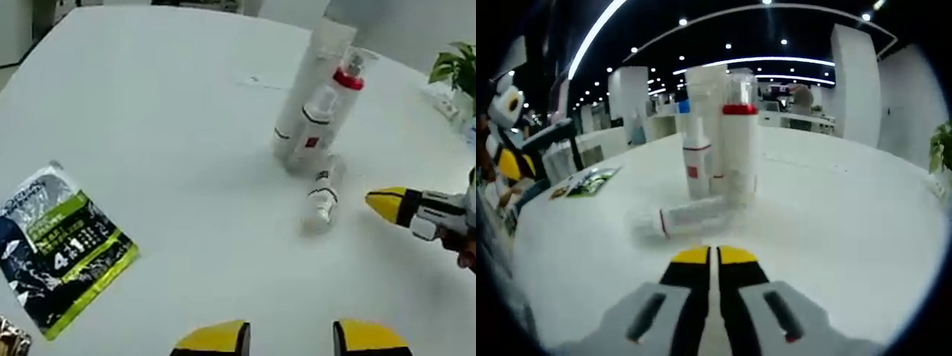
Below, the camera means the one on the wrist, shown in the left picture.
Depth-wise, of the surface at (411, 78) and the surface at (66, 289), the nearer is the surface at (66, 289).
Measured from the camera, the closer of the surface at (79, 89) and the green-and-blue packet near (55, 246) is the green-and-blue packet near (55, 246).
The surface at (374, 291) sits 24.8 centimetres from the camera.
The surface at (240, 300) and the surface at (149, 49) differ in depth, and the closer of them is the surface at (240, 300).
In this image, the depth of the surface at (264, 266) is roughly 24.8 centimetres.
